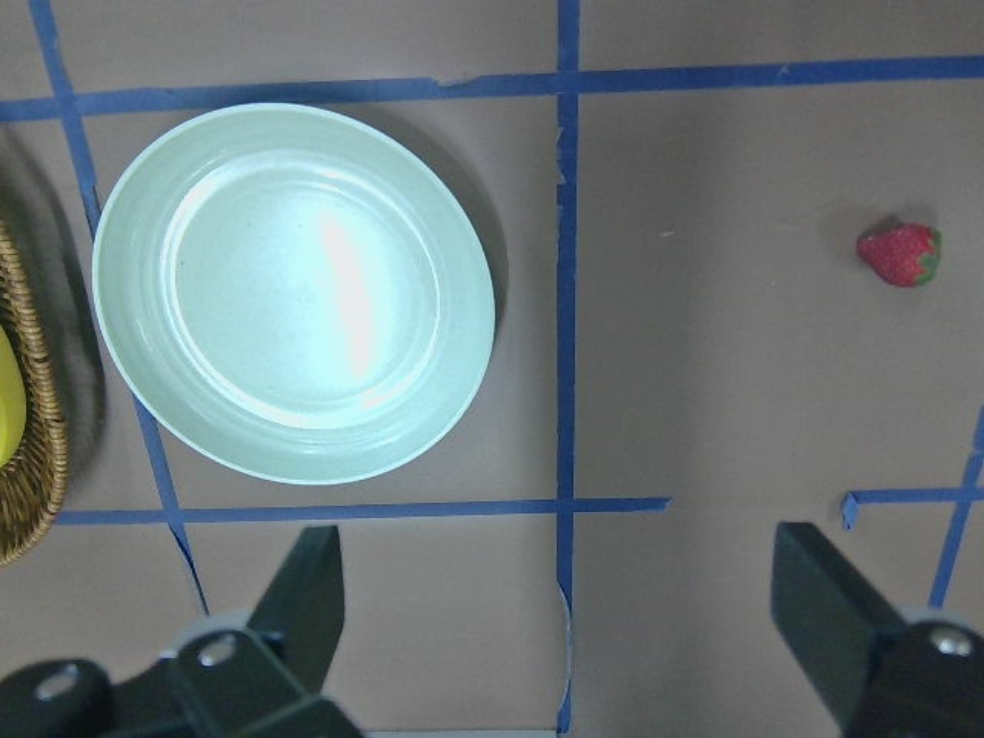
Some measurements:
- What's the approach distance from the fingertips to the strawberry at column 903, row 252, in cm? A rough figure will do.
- Approximately 20 centimeters.
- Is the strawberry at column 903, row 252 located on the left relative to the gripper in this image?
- No.
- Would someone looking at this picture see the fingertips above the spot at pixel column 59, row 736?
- Yes.
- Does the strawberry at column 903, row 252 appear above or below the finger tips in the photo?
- Above.
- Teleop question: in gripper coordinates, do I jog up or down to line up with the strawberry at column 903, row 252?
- Up.
